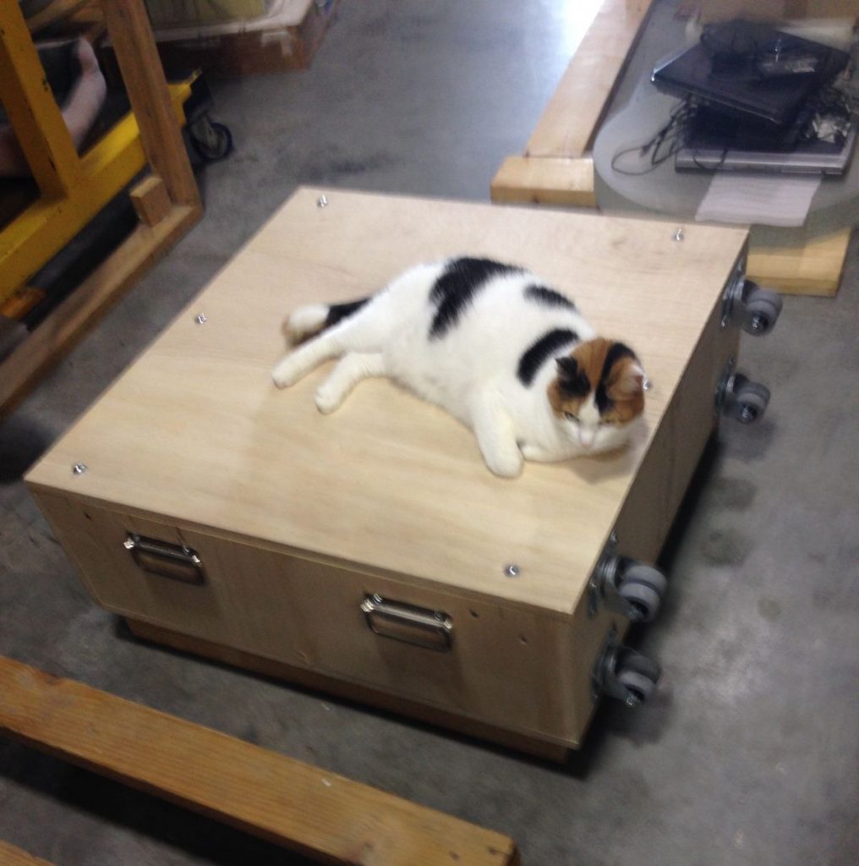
Operator: In terms of depth, which comes first from the camera: the wooden crate seen at column 391, row 470 or the white paper seen at column 758, row 199? Answer in a sentence.
Robot: The wooden crate is closer to the camera.
Operator: In terms of depth, which comes first from the camera: point column 164, row 246 or point column 602, row 484? Answer in a sentence.
Robot: Point column 602, row 484 is closer to the camera.
Operator: Give me the range from the camera to the calico cat seen at column 479, row 359. Tell me briefly.
Robot: Roughly 2.02 metres.
Operator: How far back from the lens is point column 697, row 734? Answer in a sentence.
Robot: The camera is 2.10 metres from point column 697, row 734.
